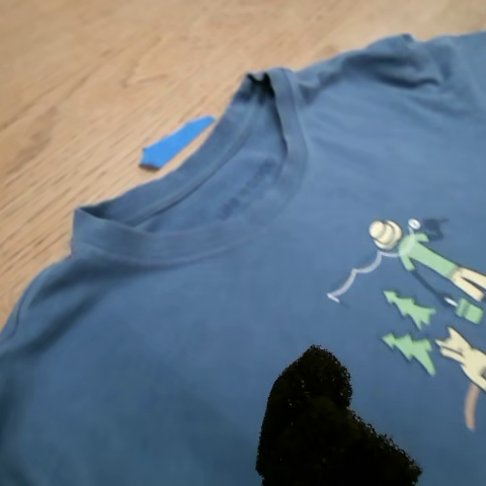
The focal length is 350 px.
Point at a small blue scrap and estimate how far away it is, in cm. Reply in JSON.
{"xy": [167, 147], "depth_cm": 25.5}
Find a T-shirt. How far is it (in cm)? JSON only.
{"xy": [129, 372], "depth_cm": 18.0}
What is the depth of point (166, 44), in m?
0.313
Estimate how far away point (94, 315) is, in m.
0.192
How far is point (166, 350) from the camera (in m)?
0.187
